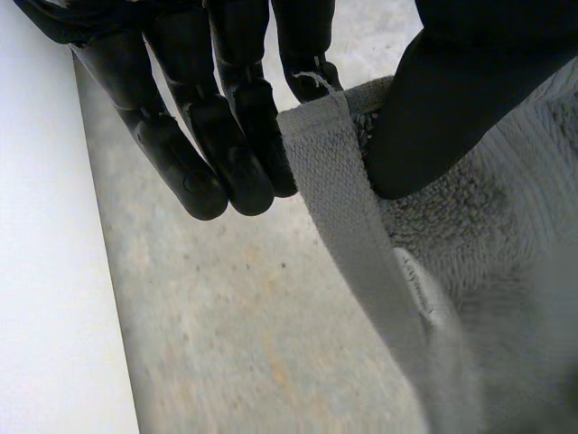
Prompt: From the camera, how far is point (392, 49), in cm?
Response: Roughly 80.2 cm.

